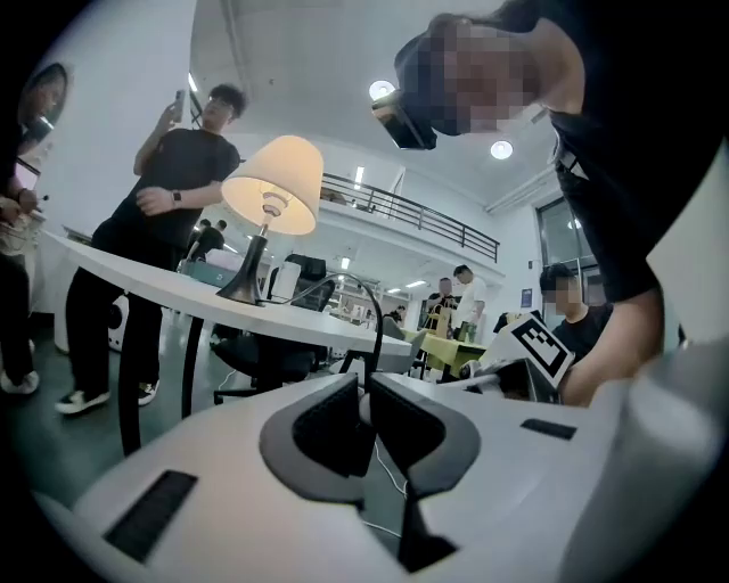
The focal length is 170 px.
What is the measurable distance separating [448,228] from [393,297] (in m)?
2.245

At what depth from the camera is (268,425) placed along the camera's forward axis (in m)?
0.050

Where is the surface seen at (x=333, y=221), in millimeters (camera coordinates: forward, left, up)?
(3211, 594, 1363)

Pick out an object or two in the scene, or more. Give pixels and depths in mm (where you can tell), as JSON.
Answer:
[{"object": "tabletop", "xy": [137, 280]}, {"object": "lamp", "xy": [268, 205], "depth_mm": 301}]

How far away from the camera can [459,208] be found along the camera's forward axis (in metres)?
4.055

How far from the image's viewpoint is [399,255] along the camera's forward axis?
12.483 ft

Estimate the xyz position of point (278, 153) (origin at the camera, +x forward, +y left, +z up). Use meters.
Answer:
(0.244, 0.154, 0.250)

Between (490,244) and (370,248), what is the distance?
333.1 cm

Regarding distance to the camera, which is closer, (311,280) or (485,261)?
(311,280)

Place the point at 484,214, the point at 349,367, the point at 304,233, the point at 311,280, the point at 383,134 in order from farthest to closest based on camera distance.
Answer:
the point at 484,214
the point at 383,134
the point at 311,280
the point at 349,367
the point at 304,233

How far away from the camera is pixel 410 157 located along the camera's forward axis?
3695mm

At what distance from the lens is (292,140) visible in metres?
0.266

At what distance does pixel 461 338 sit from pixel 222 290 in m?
1.657

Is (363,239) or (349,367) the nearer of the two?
(349,367)

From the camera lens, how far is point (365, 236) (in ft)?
11.052

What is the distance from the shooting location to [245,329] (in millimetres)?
145

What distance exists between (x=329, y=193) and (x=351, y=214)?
3.002 ft

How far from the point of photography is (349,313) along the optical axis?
11.126 feet
